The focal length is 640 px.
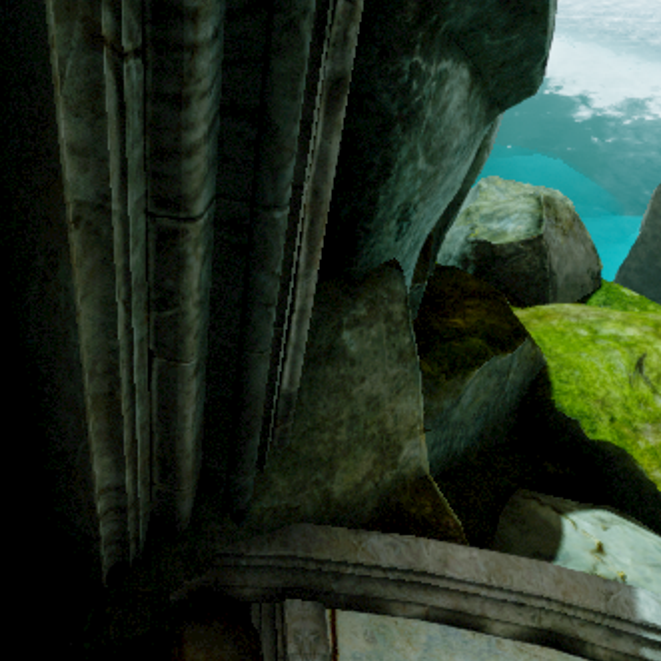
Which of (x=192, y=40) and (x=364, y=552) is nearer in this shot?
(x=192, y=40)

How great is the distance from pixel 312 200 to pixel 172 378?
3.29ft

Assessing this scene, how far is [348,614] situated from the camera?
11.8 ft

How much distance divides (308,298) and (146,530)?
1.56 metres

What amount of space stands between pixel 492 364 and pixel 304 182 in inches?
129

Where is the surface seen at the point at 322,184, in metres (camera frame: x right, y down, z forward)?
(-0.05, -0.62, 2.80)

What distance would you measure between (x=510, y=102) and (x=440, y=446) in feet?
8.83

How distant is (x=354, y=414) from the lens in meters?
3.99

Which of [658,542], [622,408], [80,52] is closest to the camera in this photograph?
[80,52]

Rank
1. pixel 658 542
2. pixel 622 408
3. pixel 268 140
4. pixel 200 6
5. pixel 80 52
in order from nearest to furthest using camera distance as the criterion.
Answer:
pixel 80 52, pixel 200 6, pixel 268 140, pixel 658 542, pixel 622 408

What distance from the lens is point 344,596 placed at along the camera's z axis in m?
3.64

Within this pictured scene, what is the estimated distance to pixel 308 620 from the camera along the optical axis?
3.49m

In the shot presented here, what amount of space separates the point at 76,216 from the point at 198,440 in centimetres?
148

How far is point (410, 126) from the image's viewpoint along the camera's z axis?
10.6 feet

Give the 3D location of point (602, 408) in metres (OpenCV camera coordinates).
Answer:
(2.33, 0.70, 6.05)

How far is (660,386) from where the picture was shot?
21.6ft

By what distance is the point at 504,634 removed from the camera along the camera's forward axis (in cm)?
367

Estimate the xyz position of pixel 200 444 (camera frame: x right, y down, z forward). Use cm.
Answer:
(-70, 61, 331)

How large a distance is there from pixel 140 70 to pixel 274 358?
1535 mm

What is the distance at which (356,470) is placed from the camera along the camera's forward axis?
160 inches

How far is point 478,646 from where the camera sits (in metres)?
3.62

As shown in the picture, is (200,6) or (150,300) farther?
(150,300)

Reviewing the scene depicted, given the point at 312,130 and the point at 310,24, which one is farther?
the point at 312,130
